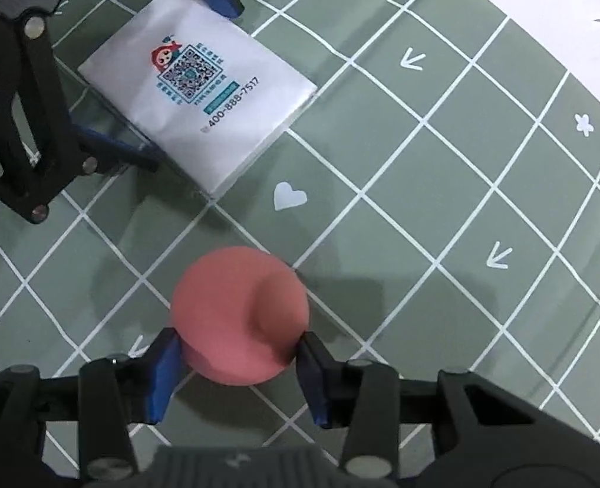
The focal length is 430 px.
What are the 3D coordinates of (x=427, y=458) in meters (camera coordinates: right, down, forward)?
(0.060, 0.095, 0.176)

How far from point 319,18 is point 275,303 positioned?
152 mm

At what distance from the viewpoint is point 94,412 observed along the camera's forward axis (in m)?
0.069

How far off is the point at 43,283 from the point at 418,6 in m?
0.241

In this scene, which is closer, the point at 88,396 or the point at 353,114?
the point at 88,396

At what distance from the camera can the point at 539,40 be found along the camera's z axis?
0.205 metres

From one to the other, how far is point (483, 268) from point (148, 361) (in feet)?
0.492

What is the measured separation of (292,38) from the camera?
204 millimetres

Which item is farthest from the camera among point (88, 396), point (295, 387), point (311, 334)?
point (295, 387)

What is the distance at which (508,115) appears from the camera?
19.9cm

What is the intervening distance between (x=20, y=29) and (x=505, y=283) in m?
0.213

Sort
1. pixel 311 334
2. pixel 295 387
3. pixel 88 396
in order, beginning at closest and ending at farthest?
pixel 88 396
pixel 311 334
pixel 295 387

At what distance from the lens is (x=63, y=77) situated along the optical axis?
0.202 m

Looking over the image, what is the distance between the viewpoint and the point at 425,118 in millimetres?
199

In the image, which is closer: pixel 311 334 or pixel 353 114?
pixel 311 334

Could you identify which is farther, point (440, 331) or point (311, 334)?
point (440, 331)

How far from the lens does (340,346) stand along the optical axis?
0.187 m

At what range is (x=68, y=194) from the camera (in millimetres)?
195

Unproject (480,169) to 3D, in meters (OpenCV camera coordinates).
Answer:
(0.087, -0.035, 0.196)

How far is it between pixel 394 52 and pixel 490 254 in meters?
0.108

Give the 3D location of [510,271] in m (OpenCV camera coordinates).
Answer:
(0.099, 0.013, 0.190)

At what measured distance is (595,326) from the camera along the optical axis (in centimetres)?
18.7
